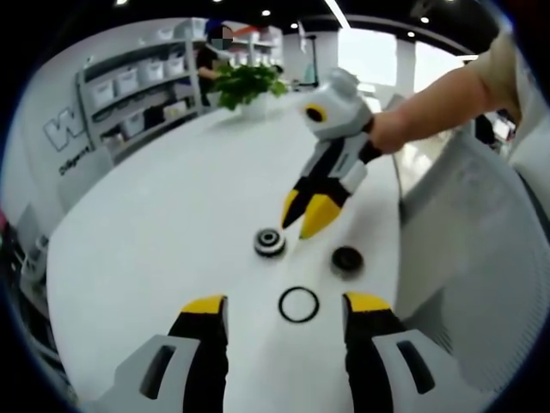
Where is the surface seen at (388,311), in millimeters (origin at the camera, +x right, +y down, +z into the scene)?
(56, 52, 73)

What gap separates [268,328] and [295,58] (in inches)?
208.27

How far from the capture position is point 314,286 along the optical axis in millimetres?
206

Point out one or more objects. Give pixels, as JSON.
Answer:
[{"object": "ring", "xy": [298, 303]}]

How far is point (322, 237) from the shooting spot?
25.9 centimetres

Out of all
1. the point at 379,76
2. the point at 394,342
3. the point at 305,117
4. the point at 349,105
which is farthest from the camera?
the point at 379,76

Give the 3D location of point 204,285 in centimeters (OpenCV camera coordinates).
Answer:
(-10.1, 9.8, 21.4)

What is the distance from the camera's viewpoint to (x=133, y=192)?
418mm

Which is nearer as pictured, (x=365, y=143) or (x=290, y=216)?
(x=365, y=143)

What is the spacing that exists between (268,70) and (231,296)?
84.4cm

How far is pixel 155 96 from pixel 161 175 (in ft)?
7.69

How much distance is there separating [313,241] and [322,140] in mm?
141

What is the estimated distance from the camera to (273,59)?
3.12m

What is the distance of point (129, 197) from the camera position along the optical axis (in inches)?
15.79

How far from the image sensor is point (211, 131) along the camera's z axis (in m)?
0.72

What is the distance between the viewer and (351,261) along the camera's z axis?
0.20 metres

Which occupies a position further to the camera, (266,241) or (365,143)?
(266,241)

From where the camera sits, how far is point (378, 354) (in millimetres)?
45
